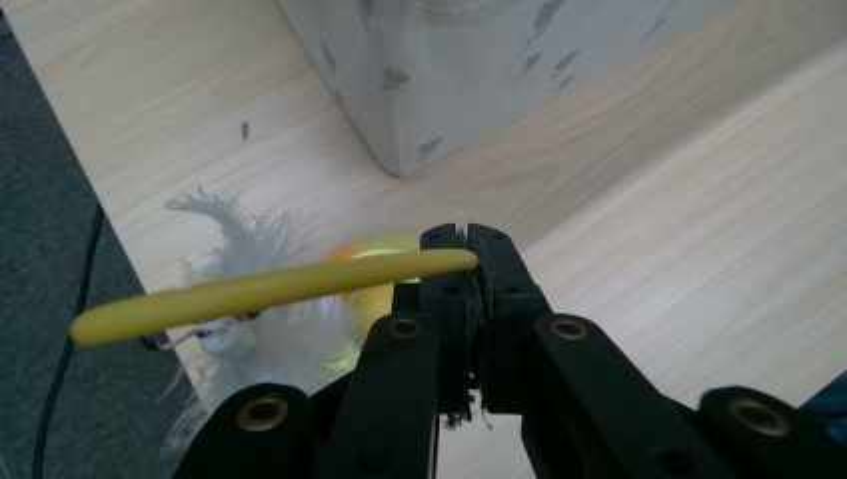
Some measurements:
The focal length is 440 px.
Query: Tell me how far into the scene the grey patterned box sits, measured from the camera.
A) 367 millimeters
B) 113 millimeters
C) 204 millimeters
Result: C
